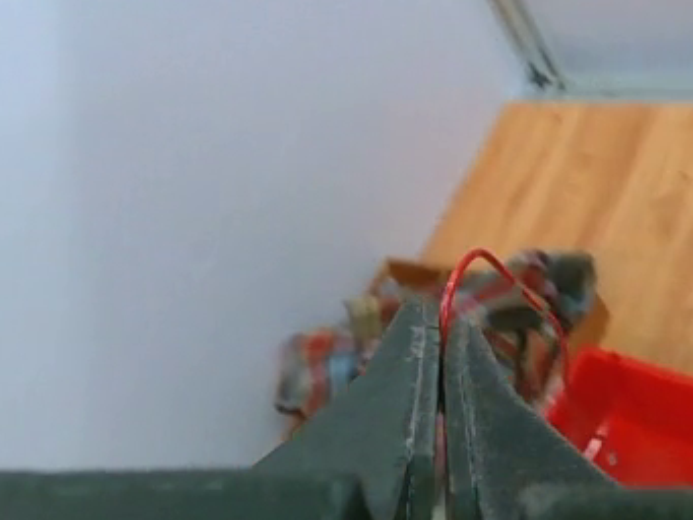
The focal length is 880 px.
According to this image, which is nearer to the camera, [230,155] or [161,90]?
[161,90]

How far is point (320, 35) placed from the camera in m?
0.87

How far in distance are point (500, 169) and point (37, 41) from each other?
551 millimetres

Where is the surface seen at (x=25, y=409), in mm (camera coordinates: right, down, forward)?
(-244, 114, 711)

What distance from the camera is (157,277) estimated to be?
2.550 feet

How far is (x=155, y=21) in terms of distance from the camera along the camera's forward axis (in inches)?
29.18

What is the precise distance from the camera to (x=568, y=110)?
1037 millimetres

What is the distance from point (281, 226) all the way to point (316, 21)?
0.20 metres

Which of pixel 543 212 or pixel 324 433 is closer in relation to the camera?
pixel 324 433

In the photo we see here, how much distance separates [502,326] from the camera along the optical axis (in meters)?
0.74

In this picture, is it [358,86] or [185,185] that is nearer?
[185,185]

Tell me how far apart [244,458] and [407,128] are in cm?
39.0

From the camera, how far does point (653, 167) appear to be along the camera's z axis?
911 millimetres

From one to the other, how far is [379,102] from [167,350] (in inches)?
13.59

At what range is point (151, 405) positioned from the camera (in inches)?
31.09

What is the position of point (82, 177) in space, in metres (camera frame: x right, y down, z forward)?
(-0.206, -0.066, 0.717)

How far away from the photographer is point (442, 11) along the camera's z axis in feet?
3.27

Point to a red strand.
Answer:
(450, 295)
